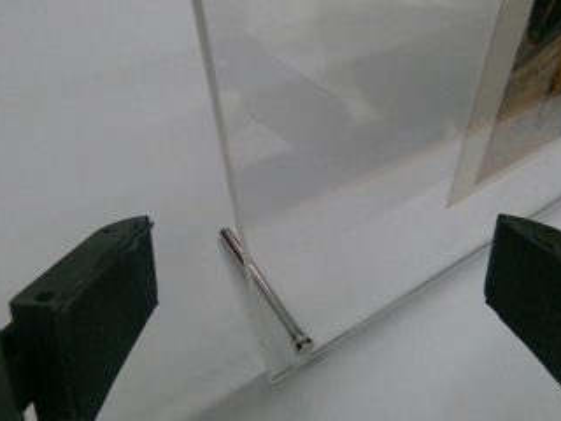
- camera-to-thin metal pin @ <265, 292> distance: 17 centimetres
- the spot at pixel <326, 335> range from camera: 16 centimetres
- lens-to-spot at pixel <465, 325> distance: 16 centimetres
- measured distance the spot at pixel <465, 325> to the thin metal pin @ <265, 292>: 9 centimetres
